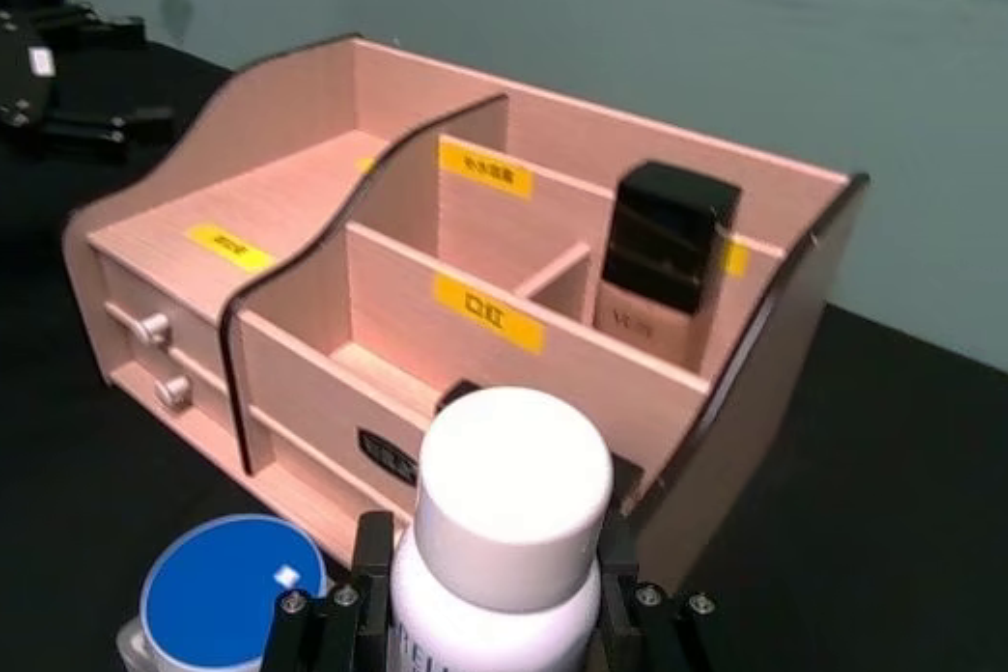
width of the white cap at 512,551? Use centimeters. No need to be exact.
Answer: 3cm
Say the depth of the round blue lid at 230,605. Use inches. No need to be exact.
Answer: 9in
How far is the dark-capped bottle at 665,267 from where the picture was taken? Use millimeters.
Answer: 259mm
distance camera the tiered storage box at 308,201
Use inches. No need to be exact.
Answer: 15in
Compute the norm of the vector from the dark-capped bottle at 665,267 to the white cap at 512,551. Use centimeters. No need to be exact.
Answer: 16cm
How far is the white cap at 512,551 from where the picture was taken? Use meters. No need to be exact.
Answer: 0.12m
